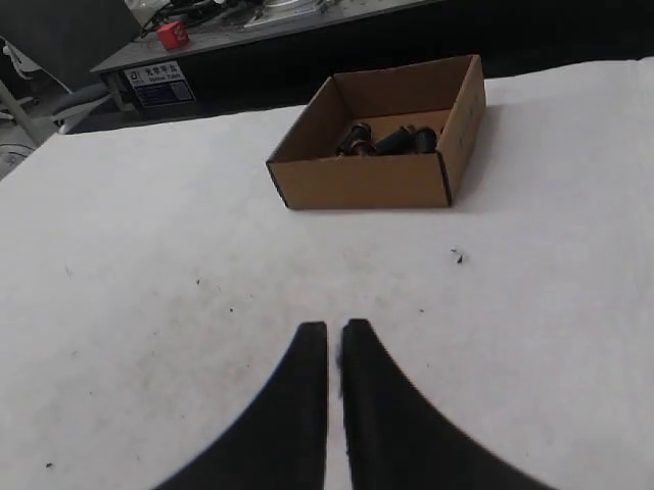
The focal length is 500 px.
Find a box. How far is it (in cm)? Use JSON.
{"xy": [363, 186], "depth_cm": 40.0}
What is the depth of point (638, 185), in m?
0.34
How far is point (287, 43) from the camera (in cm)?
68.7
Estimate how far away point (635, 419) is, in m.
0.23
